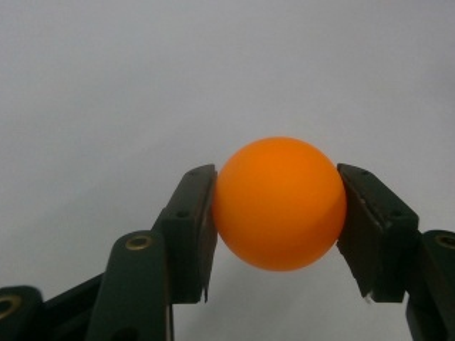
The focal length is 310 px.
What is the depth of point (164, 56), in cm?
22.5
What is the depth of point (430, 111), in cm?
27.0
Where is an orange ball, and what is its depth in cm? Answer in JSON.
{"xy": [280, 196], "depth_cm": 6.8}
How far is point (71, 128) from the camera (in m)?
0.181
